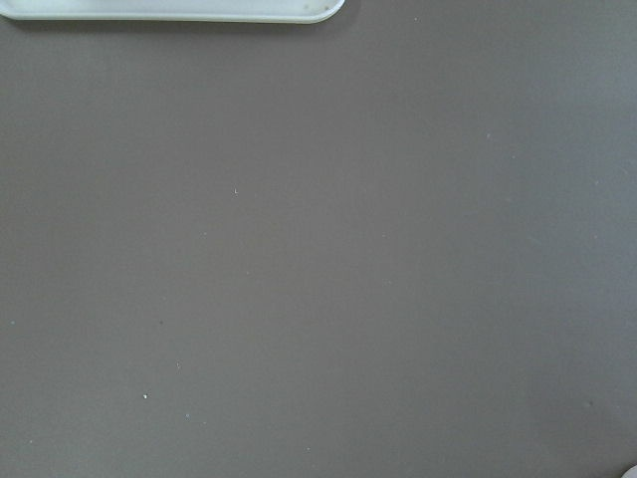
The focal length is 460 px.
1. Give the depth of the spot at column 21, row 166 relative to the camera.
(A) 61.9 cm
(B) 38.2 cm
B
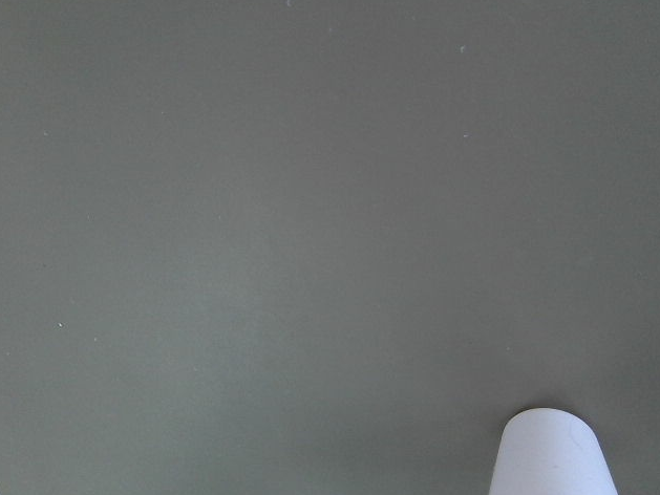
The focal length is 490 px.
2. Give the depth of the spot at column 193, row 218 relative to the camera.
(A) 63.6 cm
(B) 34.2 cm
B
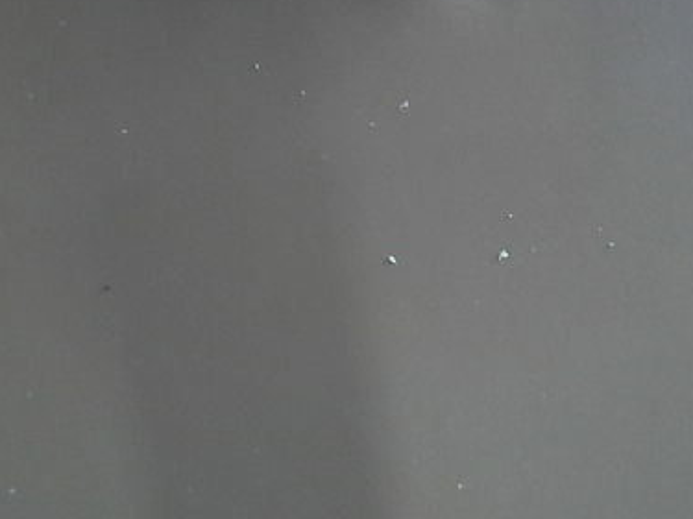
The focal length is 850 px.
3. Give the depth of the spot at column 400, row 124 relative to the camera.
(A) 29.8 cm
(B) 49.7 cm
(C) 17.9 cm
A
